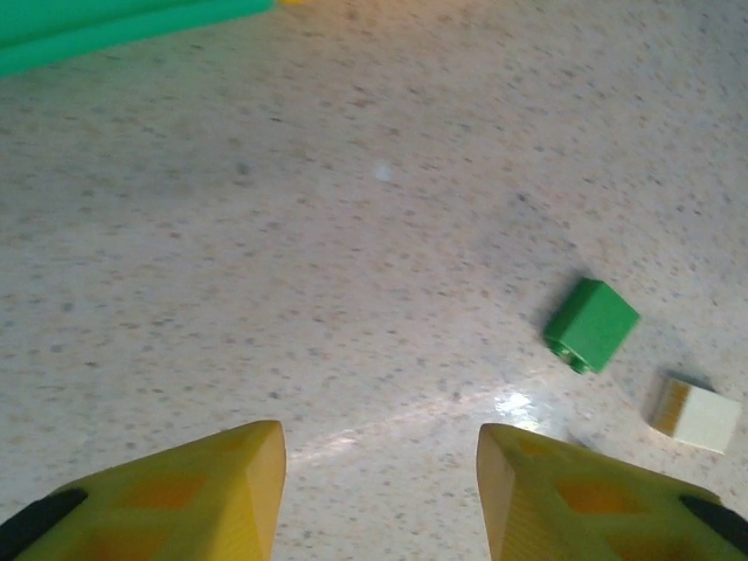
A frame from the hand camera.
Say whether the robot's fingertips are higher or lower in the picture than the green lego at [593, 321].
Lower
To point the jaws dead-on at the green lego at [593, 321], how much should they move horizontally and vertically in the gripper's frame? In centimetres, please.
Right: 10.7cm; down: 5.0cm
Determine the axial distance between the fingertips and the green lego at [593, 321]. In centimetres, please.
12.9cm
